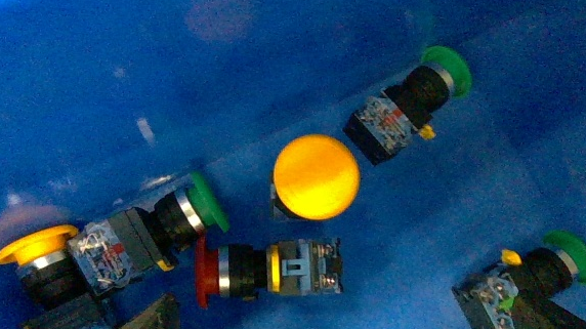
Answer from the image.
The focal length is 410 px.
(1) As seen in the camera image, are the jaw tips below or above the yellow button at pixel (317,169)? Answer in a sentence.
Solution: In the camera image, the jaw tips are below the yellow button at pixel (317,169).
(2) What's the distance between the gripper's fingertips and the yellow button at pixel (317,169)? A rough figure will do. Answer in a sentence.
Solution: The gap from the gripper tips to the yellow button at pixel (317,169) is around 9 centimetres.
